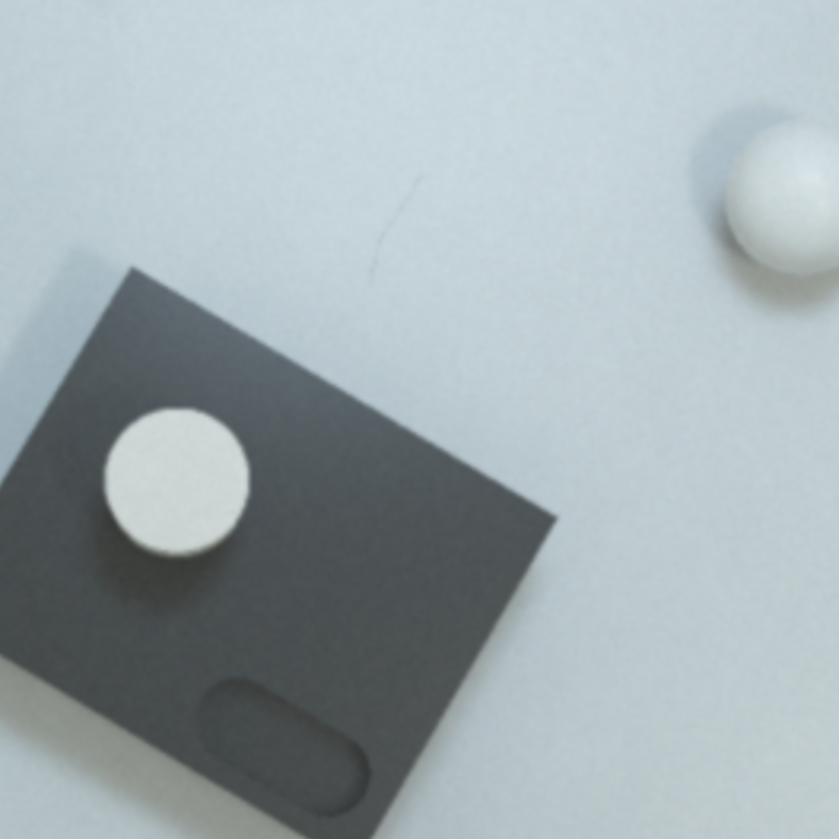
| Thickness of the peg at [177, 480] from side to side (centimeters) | 3cm |
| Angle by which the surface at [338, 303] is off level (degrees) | 0 deg |
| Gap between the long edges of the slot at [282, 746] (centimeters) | 2cm |
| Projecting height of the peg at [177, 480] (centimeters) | 3cm |
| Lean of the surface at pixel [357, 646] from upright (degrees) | 90 deg |
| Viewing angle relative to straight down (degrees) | 8 deg |
